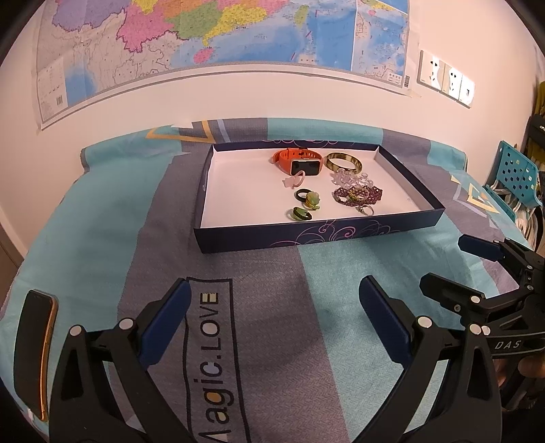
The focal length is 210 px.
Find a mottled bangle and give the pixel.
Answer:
(342, 163)

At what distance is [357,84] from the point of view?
0.334 m

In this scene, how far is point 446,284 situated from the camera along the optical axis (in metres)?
0.102

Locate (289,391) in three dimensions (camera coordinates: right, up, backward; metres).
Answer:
(0.010, -0.113, -0.104)

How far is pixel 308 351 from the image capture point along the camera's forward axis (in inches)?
4.98

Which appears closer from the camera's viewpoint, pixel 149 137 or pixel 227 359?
pixel 227 359

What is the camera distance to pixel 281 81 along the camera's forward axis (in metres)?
0.326

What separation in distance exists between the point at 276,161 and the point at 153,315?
0.910 ft

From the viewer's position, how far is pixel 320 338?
134mm

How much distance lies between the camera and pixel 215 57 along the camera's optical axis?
0.278m

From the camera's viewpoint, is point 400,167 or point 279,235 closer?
point 279,235

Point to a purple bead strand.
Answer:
(359, 195)

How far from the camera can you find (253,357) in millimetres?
122

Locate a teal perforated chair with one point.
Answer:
[518,174]

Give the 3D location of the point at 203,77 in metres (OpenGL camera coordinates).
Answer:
(-0.130, 0.258, -0.302)

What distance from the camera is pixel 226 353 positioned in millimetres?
122

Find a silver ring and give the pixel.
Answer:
(366,210)

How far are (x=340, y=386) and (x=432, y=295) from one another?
0.091 meters

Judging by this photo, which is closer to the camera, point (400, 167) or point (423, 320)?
point (423, 320)

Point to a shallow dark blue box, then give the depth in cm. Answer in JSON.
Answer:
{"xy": [307, 235], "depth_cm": 19.0}

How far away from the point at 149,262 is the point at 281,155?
0.233 meters

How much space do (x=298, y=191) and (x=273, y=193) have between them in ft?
0.104

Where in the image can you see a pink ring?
(293, 180)
